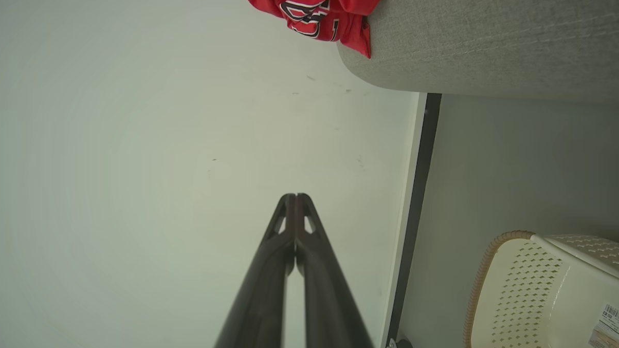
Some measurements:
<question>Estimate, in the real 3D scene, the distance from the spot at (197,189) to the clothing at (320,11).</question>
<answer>Roughly 54.1 cm</answer>
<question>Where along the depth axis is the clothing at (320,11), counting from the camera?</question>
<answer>Roughly 25.2 cm</answer>
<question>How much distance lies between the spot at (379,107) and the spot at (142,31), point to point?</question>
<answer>Roughly 54.7 cm</answer>
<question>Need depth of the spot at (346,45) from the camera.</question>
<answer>Roughly 31.8 cm</answer>
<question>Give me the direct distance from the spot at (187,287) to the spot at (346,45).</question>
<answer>Roughly 80.0 cm</answer>
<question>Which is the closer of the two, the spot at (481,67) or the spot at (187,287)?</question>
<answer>The spot at (481,67)</answer>
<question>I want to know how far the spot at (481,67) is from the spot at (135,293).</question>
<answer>Roughly 98.4 cm</answer>
